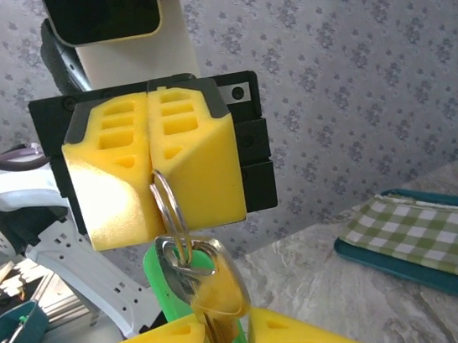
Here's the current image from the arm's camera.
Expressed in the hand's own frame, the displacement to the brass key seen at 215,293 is 0.4 centimeters left, 1.8 centimeters up and 0.7 centimeters back.
